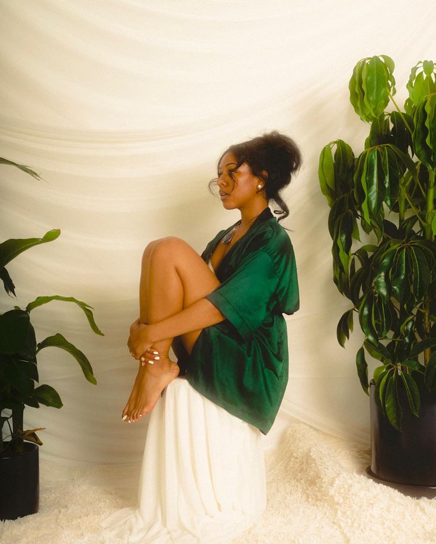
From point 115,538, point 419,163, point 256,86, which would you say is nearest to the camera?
point 115,538

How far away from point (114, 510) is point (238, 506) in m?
0.38

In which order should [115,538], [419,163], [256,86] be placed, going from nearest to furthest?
[115,538], [419,163], [256,86]

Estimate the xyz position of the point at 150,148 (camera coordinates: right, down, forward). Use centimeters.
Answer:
(-26, -47, 221)

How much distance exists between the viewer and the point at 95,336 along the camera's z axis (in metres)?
2.26

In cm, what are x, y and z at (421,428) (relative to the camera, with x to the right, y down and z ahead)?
(62, 48, 179)

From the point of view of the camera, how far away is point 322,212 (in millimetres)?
2168

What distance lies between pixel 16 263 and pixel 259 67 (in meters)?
1.18

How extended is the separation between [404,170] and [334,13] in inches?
29.7

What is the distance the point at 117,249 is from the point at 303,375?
2.80 feet

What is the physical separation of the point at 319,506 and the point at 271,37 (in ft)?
5.35

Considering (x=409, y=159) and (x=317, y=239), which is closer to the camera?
(x=409, y=159)

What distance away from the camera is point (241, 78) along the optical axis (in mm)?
2203

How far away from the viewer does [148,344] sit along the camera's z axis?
61.2 inches

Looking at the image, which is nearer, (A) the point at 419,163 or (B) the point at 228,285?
(B) the point at 228,285

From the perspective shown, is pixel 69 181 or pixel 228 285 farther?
pixel 69 181

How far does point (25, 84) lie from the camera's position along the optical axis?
2229mm

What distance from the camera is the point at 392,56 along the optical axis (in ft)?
6.95

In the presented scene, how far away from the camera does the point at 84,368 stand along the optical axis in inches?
71.0

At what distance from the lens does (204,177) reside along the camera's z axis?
2.22 meters

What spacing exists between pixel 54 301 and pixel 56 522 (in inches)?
33.9

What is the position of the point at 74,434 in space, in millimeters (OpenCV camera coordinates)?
(-552, 627, 2248)

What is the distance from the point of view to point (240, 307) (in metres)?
1.55
